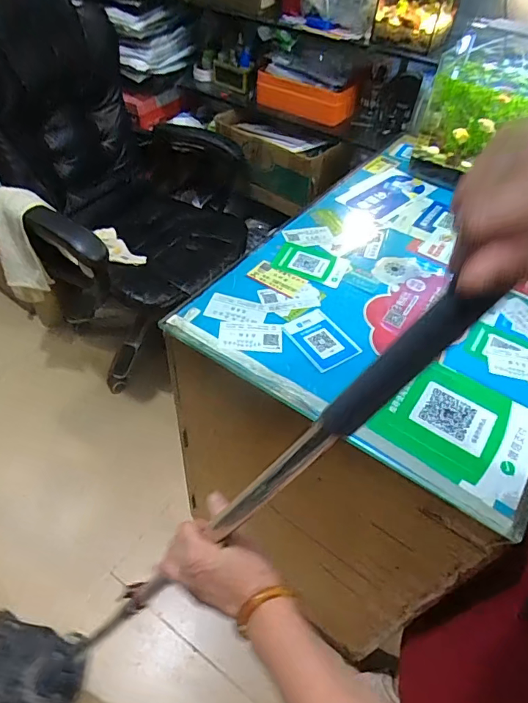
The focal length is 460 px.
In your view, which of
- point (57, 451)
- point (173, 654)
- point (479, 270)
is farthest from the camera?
point (57, 451)

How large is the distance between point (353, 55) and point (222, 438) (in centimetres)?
108.6

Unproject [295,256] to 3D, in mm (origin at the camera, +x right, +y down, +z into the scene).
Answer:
(55, -166, 789)

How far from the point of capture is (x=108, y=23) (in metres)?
1.370

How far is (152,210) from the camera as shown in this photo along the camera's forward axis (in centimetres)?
156.2

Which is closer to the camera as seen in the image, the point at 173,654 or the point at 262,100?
the point at 173,654

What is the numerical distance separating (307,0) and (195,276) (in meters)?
0.803

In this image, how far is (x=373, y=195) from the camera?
0.945 meters

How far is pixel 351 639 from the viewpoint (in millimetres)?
1008

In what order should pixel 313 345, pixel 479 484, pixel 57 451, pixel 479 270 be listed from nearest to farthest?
1. pixel 479 270
2. pixel 479 484
3. pixel 313 345
4. pixel 57 451

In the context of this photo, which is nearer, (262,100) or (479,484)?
(479,484)

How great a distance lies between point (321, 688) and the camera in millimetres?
339

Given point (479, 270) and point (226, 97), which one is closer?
point (479, 270)

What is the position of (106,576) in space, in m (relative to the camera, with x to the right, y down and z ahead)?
(-0.423, 0.604, 1.227)

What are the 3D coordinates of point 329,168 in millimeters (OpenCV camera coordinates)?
(213, -593, 1473)

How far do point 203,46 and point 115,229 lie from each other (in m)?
0.745

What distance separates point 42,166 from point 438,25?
1130mm

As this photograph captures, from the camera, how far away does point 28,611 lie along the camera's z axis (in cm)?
114.3

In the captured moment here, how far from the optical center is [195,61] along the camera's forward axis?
1.654 m

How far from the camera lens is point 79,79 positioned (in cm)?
131.7

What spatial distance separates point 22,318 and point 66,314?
0.987 feet

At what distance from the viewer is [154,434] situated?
1482mm

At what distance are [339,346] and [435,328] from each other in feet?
1.323
